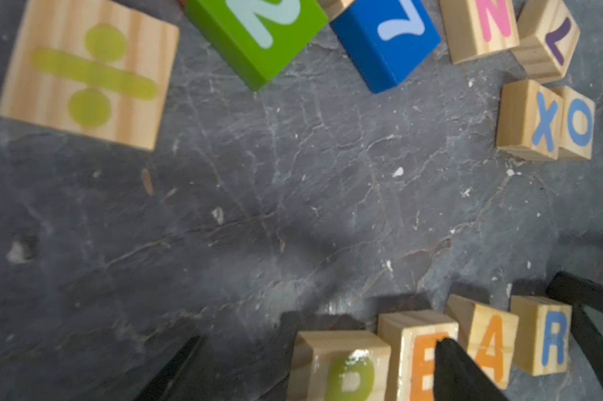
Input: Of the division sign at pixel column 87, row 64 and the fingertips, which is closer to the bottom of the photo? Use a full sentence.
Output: The fingertips are closer to the bottom edge than the division sign at pixel column 87, row 64.
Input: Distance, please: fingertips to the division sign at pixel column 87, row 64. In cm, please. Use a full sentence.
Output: The division sign at pixel column 87, row 64 is located 9.3 centimetres from the end effector's fingertips.
